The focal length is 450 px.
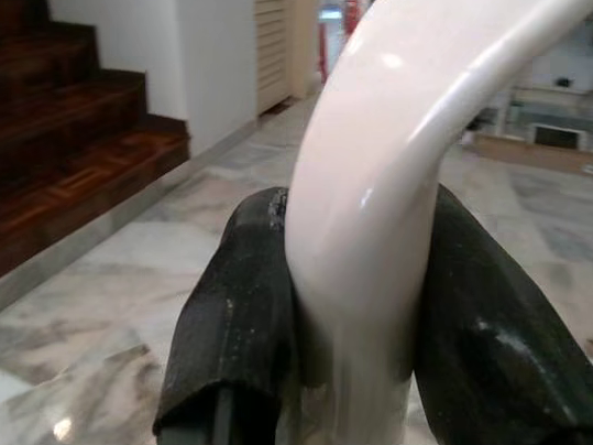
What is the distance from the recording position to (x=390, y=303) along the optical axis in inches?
2.44

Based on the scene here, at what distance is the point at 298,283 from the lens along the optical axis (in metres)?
0.063

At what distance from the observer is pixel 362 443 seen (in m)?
0.079

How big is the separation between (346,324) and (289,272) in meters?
0.011

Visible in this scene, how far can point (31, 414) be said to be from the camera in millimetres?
919

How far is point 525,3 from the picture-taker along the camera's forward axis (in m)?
0.080

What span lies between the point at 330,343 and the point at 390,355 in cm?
1.0

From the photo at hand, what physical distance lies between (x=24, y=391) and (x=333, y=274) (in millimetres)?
1139

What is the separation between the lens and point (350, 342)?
2.55 inches

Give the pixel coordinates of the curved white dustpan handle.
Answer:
(407, 148)

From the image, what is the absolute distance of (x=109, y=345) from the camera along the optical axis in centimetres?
107.4

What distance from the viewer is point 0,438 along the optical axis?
2.880 ft

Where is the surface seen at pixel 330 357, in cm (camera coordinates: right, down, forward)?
(0.5, 2.0, 6.7)

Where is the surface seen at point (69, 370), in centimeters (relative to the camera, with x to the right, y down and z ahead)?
(-51.4, 33.5, 100.7)

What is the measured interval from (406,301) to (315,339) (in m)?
0.014
